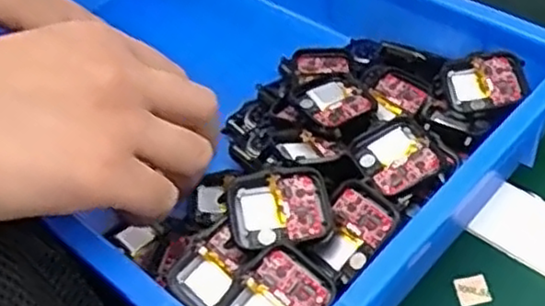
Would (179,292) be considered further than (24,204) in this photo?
Yes

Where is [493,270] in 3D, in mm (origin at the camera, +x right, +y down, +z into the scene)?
(112, 60, 343)

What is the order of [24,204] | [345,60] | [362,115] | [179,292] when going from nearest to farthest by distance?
1. [24,204]
2. [179,292]
3. [362,115]
4. [345,60]

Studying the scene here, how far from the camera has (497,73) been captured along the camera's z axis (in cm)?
35.8

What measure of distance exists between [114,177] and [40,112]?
3.7cm

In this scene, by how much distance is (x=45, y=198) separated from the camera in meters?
0.280

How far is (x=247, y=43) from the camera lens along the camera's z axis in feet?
2.066

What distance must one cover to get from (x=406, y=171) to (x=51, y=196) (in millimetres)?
149

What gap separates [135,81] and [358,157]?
106 mm

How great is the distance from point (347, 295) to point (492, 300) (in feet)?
0.319

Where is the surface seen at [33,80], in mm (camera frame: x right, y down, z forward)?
(-91, -29, 293)

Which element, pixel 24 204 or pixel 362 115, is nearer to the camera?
pixel 24 204

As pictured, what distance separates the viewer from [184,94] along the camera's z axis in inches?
12.94

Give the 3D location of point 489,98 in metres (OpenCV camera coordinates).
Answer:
(0.112, -0.028, 0.349)

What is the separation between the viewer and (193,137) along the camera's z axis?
325 millimetres

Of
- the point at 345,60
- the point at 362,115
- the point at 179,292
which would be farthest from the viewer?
the point at 345,60

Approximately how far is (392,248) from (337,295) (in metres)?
0.030

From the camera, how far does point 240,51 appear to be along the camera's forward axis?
24.86 inches

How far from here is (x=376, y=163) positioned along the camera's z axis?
1.081 feet

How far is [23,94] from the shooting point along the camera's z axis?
290mm

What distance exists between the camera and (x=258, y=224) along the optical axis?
12.07 inches

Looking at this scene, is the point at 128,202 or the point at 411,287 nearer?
the point at 128,202

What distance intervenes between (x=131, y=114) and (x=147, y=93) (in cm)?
1.8
